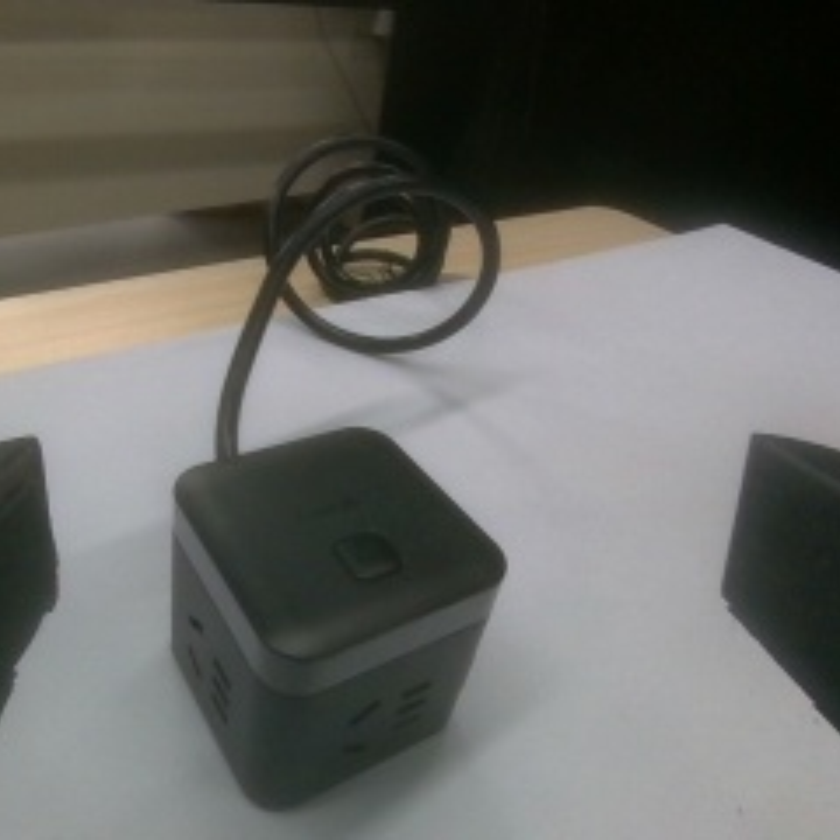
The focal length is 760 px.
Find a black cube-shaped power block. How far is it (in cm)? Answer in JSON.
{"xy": [337, 575], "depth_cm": 15.5}
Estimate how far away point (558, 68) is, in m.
1.22
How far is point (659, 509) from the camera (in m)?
0.28
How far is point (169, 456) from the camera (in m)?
0.27
